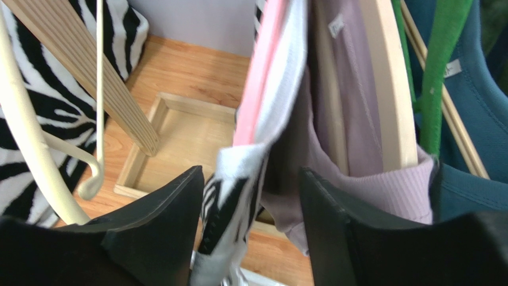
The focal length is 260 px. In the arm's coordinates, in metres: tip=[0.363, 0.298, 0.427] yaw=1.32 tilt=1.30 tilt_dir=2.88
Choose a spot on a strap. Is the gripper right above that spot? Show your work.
Strap: at (449, 22)
Where the gripper would land: (243, 231)
Gap right in the image: about 0.102 m
Gap up in the image: about 0.064 m
Image right, in the arm's axes = (cos(yaw), sin(yaw)) = (cos(1.32), sin(1.32)) = (0.248, 0.969)
Image up, in the arm's axes = (-sin(yaw), cos(yaw)) = (-0.969, 0.248)
Move = gap right * image right + gap up * image up = 0.102 * (0.248, 0.969) + 0.064 * (-0.969, 0.248) = (-0.037, 0.115) m
New position = tip + move = (0.363, 0.298) + (-0.037, 0.115) = (0.326, 0.413) m
Distance to move = sqrt((-0.037)^2 + 0.115^2) = 0.121 m
Lined up (within 0.02 m)? 0.121 >= 0.02, so no
